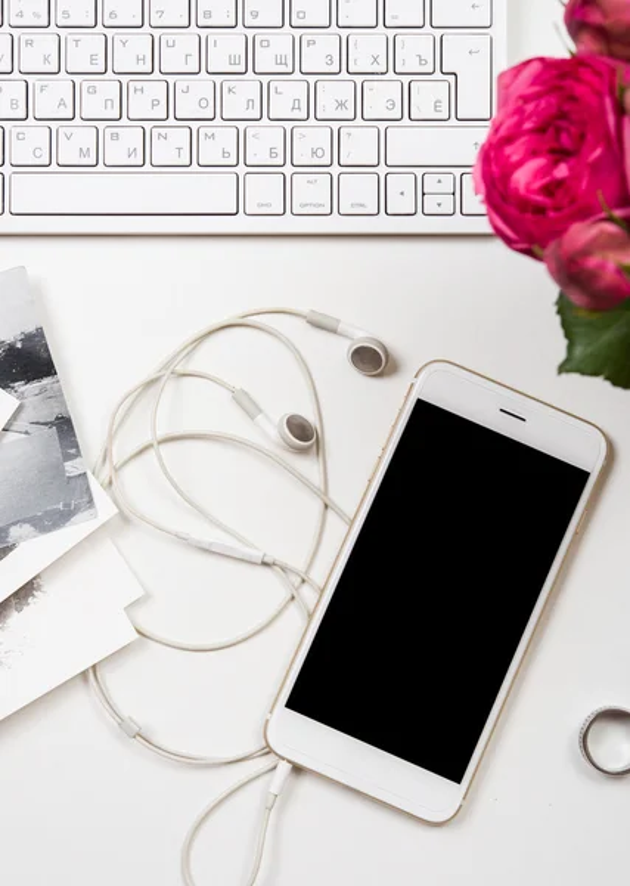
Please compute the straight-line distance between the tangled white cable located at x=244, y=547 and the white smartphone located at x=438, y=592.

~7.8 centimetres

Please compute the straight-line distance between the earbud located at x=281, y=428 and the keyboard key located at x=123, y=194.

~10.8 centimetres

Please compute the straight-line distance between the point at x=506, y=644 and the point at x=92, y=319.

~20.5 centimetres

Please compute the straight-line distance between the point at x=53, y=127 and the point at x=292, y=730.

~24.7 centimetres

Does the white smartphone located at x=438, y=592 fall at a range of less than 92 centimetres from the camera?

yep

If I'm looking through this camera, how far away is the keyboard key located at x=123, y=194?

~50.1 centimetres

